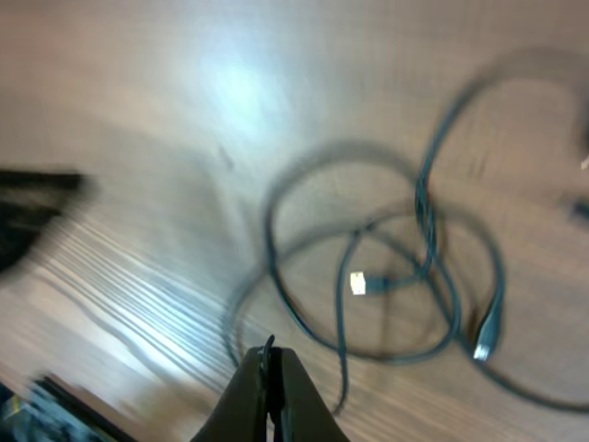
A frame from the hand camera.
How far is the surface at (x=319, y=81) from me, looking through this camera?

Approximately 36.9 cm

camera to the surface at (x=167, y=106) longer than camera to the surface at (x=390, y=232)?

Yes

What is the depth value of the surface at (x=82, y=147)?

Approximately 47.7 cm

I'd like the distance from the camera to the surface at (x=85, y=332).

Approximately 49.0 cm

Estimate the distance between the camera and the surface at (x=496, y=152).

Approximately 32.2 cm

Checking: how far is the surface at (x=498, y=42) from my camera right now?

Approximately 31.8 cm

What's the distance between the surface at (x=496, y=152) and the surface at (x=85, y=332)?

Approximately 49.7 cm

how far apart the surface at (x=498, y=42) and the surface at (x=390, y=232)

Approximately 17.2 cm

